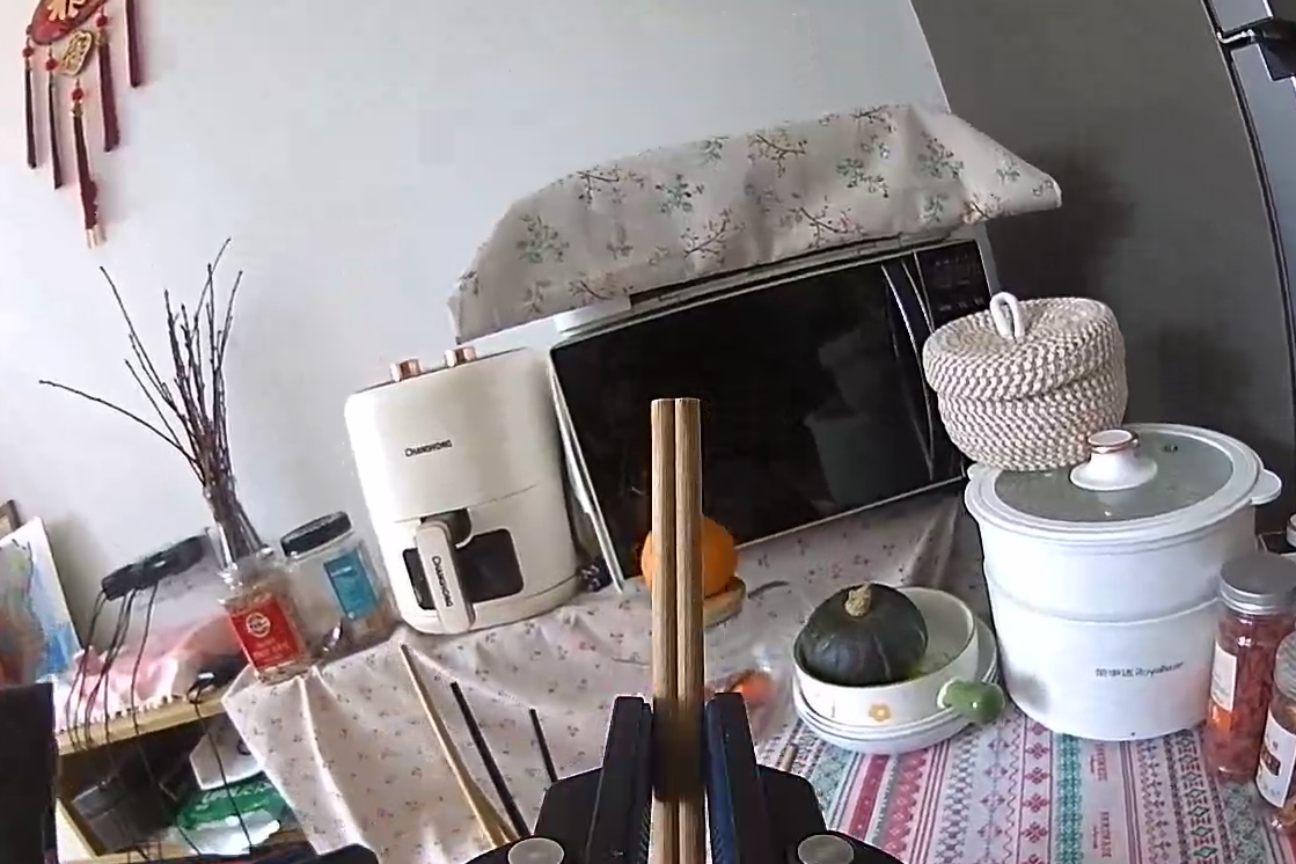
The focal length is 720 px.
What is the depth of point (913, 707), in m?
0.483
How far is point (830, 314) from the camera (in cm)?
64.2
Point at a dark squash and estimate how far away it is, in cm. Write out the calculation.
Pixel: (866, 637)
Edges: (799, 635), (927, 635)
Apparent size = 927 − 799 = 128 px
True size ≈ 10.0 cm
Distance from the camera = focal length × true size ÷ apparent size = 720 × 10.0 ÷ 128 = 56.2 cm
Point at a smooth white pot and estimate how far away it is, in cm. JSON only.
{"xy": [1105, 616], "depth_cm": 39.1}
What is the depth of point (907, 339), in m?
0.657
